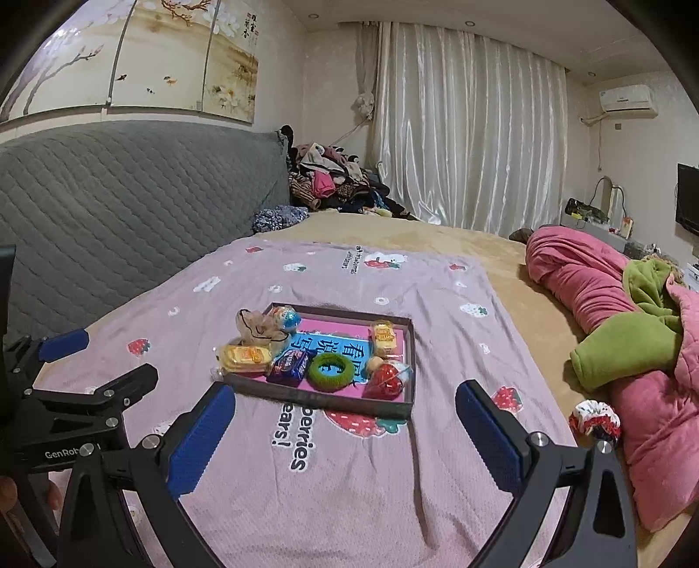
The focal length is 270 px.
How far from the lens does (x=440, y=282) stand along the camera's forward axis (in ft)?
2.46

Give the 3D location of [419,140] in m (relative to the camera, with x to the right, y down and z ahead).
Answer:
(0.686, -1.558, 2.127)

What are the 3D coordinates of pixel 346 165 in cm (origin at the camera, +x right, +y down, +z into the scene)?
(-0.6, -114.1, 198.2)

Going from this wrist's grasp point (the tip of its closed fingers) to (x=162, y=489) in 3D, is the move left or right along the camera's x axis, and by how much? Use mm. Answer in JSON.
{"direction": "left", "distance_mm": 49}

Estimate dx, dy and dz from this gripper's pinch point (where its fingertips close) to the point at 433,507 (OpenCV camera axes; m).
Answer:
(0.092, 0.181, 0.089)

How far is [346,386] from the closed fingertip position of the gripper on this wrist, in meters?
0.30

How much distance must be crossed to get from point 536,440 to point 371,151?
2801mm

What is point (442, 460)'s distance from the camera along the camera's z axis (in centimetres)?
28.3

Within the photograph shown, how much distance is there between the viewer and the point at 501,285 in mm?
779

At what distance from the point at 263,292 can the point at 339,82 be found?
269.0 cm

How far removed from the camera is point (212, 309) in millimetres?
583

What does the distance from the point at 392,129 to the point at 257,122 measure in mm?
1299

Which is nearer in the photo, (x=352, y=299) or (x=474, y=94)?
(x=352, y=299)

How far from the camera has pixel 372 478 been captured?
26.7cm

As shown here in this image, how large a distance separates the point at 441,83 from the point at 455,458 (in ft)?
9.53

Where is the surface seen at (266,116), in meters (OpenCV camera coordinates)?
(-0.621, -1.460, 1.620)

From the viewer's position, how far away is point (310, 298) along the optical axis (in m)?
0.64

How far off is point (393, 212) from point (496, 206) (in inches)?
45.59

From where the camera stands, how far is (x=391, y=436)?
1.086 ft

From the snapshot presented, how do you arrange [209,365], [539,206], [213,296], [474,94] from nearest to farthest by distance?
[209,365], [213,296], [474,94], [539,206]

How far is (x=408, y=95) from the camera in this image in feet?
6.36

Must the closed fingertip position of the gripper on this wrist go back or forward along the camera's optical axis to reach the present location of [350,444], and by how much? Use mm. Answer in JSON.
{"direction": "forward", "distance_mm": 188}

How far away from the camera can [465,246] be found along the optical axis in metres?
1.17

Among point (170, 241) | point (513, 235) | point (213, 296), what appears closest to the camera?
point (213, 296)

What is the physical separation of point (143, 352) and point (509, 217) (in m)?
3.05

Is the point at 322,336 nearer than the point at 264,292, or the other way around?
the point at 322,336
